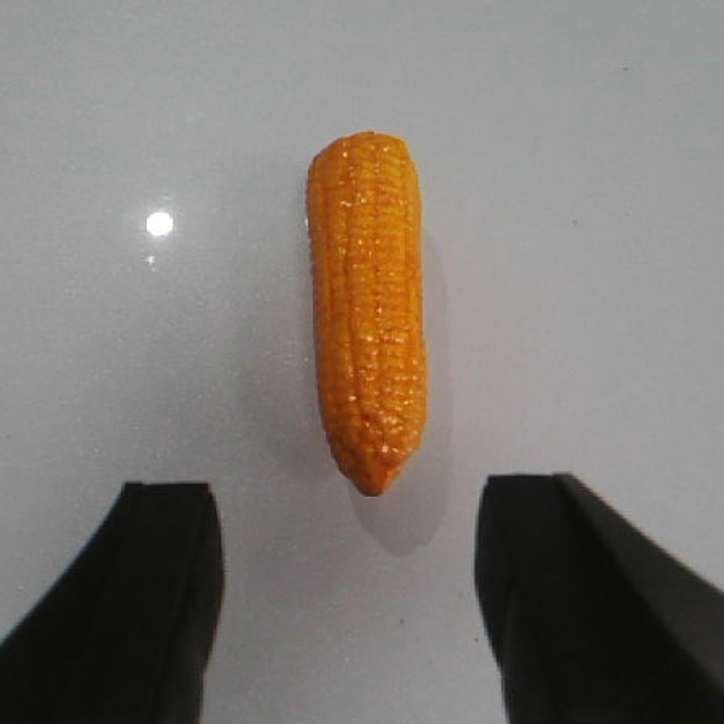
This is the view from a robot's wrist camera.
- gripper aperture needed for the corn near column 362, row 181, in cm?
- around 3.7cm
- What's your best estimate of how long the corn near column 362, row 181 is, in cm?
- around 13.3cm
